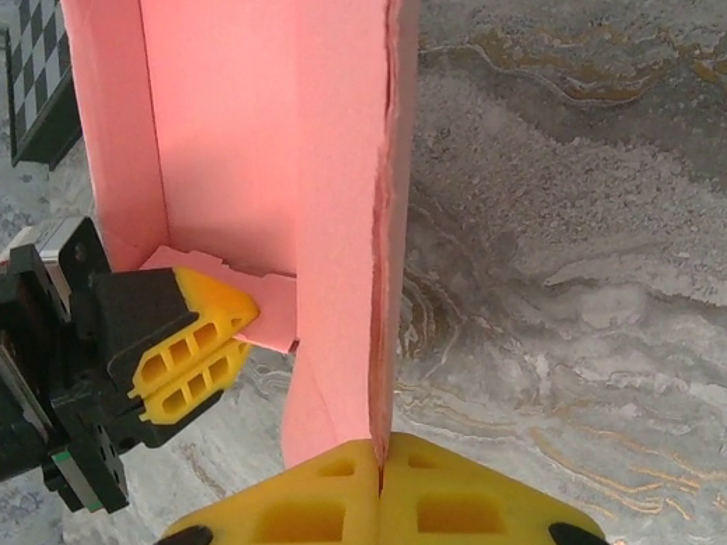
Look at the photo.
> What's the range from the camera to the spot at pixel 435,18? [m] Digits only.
0.257
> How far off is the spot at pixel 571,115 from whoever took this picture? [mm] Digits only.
211
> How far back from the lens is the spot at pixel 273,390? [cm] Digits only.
35.0
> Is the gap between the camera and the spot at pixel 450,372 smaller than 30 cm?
yes
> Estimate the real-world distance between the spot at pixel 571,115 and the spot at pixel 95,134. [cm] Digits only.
19.9
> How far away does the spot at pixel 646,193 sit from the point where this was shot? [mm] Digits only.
191
